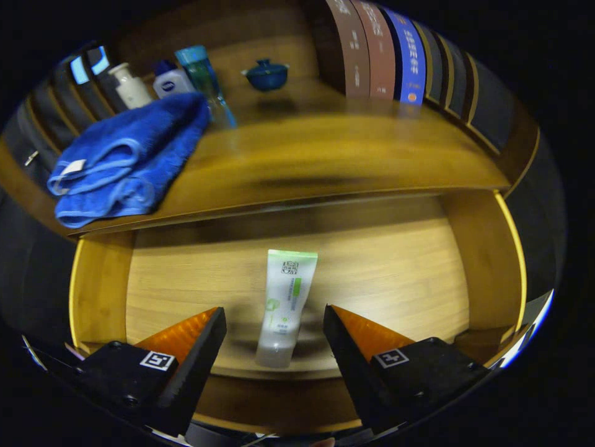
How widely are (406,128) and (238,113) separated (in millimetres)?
197

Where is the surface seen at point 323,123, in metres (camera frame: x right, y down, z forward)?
(0.028, -0.112, 0.177)

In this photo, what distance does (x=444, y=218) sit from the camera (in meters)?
0.239

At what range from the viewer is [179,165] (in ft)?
0.492

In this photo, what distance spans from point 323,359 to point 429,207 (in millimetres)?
266

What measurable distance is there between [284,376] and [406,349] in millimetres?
163

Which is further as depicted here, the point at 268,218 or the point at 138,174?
the point at 268,218

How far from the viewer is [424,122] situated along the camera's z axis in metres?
0.182

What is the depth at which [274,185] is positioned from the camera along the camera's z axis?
13.5 centimetres

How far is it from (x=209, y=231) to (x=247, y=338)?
16.6cm

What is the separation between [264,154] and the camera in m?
0.155

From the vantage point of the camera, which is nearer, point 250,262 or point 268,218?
point 250,262

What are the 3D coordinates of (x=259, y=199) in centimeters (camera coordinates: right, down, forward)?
(-2.4, -1.8, 12.9)

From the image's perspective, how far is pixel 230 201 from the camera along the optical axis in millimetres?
131

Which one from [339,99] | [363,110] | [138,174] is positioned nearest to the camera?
[138,174]

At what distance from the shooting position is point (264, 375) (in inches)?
6.14

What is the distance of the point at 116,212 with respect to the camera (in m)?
0.124
